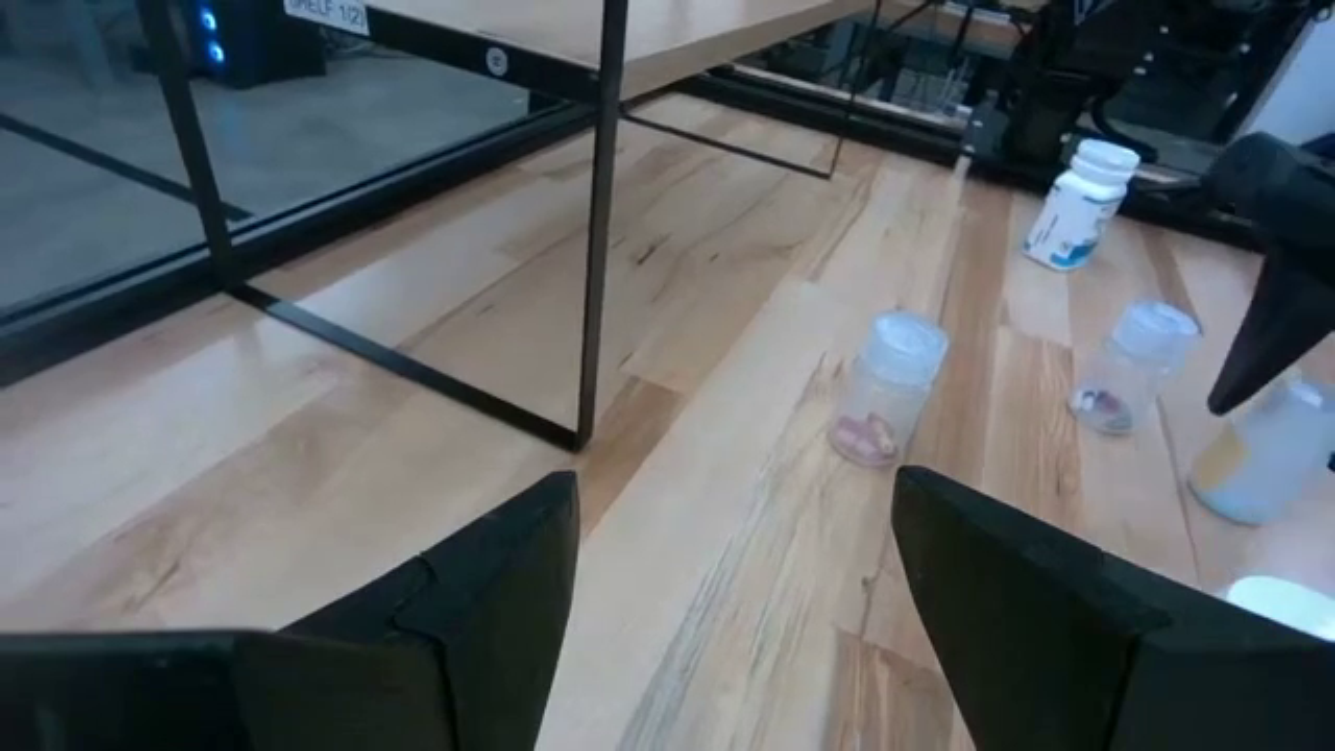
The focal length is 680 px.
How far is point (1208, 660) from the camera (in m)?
0.050
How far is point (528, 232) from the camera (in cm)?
42.6
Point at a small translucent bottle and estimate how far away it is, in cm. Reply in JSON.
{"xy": [897, 366], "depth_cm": 26.8}
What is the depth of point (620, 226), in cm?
45.0
